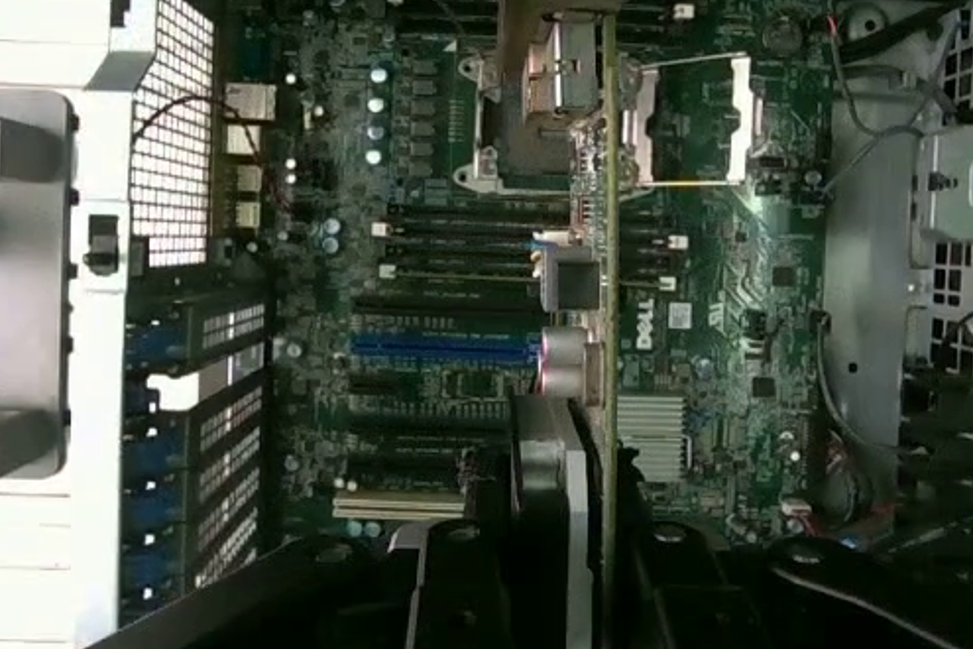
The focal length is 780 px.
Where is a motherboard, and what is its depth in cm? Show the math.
Pixel: (403, 248)
Endpoints: (245, 244), (823, 247)
Apparent size = sqrt((823 - 245)^2 + (247 - 244)^2) = 578 px
Actual size ≈ 29.7 cm
Distance = focal length * actual size / apparent size = 780 * 29.7 / 578 = 40.1 cm
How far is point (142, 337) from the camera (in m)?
0.280
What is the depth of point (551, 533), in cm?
11.8
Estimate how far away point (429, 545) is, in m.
0.104
